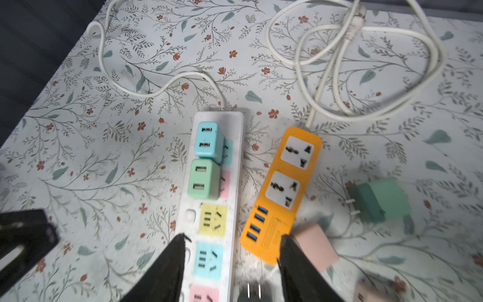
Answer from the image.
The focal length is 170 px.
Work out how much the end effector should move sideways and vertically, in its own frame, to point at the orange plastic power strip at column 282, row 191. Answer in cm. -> right: 5.9; down: 5.1
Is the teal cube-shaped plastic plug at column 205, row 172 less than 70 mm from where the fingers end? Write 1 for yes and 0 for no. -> 0
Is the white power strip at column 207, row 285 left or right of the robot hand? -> left
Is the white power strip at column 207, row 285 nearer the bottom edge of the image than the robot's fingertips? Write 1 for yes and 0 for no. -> 1
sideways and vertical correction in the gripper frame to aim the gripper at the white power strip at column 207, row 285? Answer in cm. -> left: 3.1; down: 13.0
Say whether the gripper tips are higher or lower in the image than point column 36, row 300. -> higher
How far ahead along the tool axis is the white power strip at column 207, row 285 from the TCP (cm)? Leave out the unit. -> 4.5
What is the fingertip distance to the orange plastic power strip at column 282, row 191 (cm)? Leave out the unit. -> 13.1
